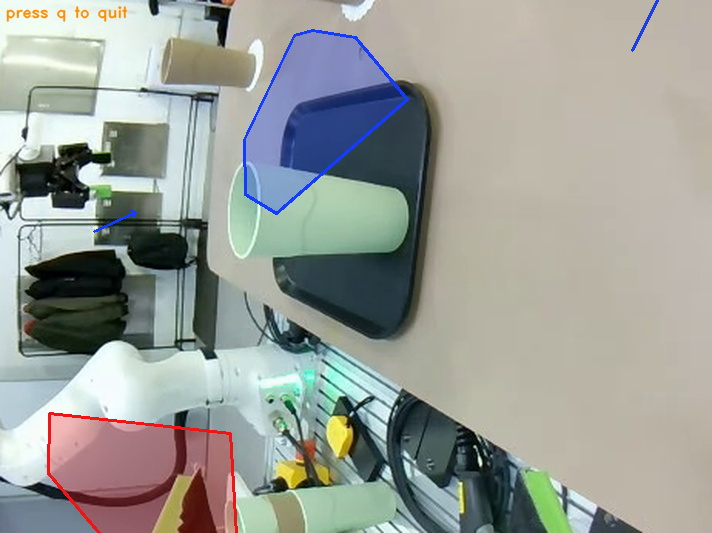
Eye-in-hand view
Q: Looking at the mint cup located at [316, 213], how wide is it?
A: The mint cup located at [316, 213]: about 73 mm.
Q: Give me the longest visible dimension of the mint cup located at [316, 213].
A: Probably 174 mm.
